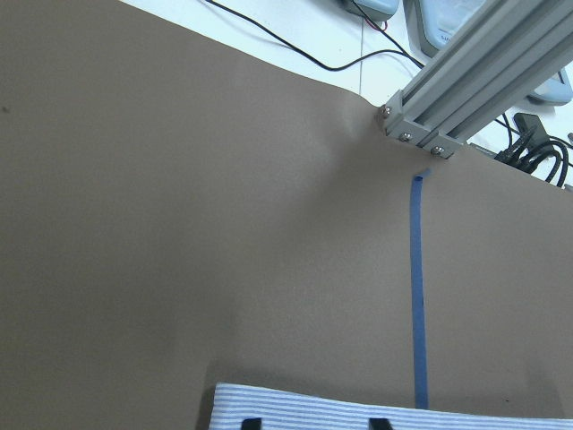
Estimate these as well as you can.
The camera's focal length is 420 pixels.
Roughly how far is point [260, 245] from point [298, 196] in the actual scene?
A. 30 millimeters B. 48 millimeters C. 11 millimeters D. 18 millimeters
B
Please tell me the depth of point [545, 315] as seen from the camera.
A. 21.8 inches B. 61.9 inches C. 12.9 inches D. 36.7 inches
C
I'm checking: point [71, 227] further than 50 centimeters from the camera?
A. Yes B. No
B
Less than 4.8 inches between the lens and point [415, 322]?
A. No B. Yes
A
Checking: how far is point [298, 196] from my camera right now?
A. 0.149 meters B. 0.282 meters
B
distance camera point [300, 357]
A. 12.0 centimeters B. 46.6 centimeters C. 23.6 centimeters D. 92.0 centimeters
C
